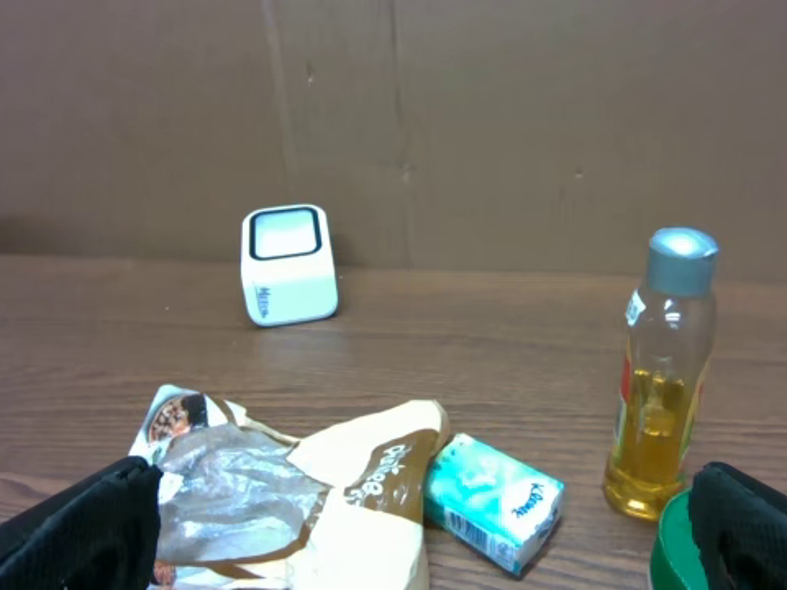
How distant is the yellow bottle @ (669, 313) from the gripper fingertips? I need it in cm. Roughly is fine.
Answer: 20 cm
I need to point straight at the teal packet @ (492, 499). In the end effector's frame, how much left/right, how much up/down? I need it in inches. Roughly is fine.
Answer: right by 1 in, down by 6 in
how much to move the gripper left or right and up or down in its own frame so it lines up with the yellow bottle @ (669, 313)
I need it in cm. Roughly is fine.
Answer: right by 11 cm, down by 5 cm
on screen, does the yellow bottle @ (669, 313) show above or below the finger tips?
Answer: above
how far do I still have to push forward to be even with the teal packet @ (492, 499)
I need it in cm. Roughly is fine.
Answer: 15 cm
